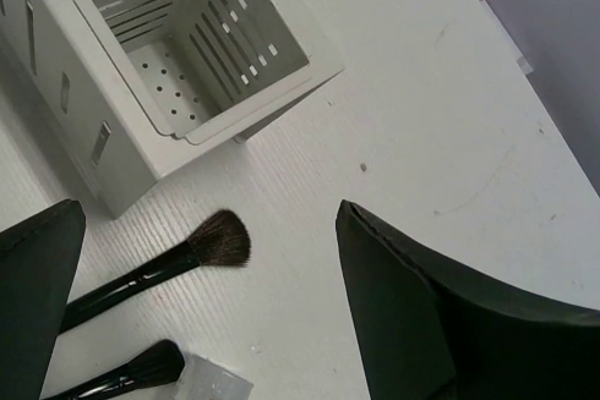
Check whether the end effector's approach axis comes within 5 cm of the slotted off-white box at (164, 43). Reply YES or NO. NO
The slotted off-white box at (164, 43): how far in front of the fingers, along the direction the hand points? 17.3 cm
